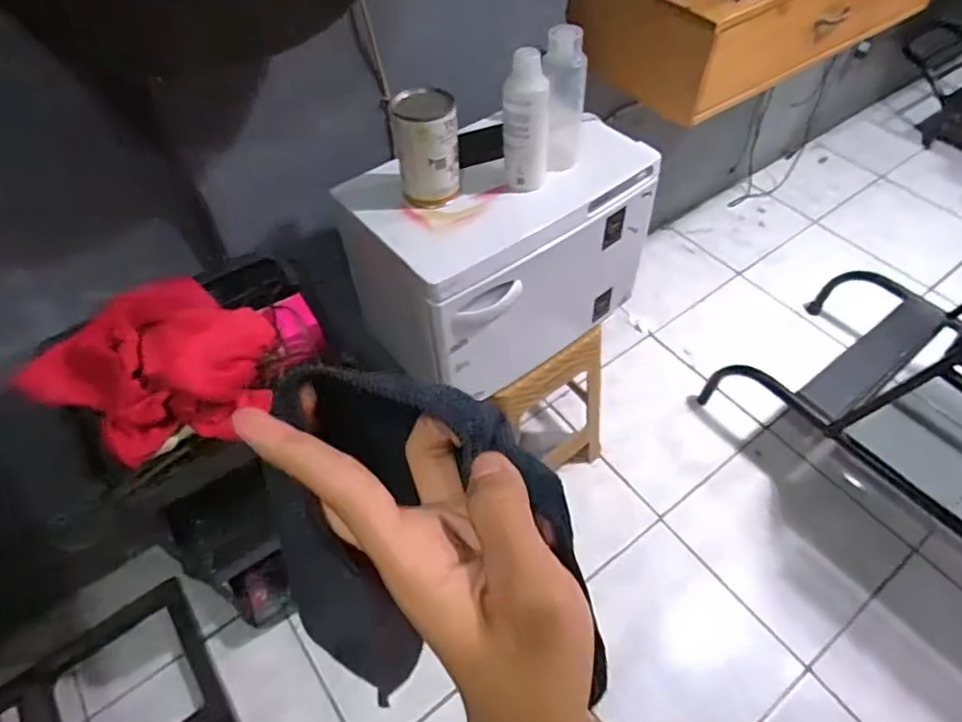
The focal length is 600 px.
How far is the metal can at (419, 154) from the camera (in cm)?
85.2
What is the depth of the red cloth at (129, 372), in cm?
84.7
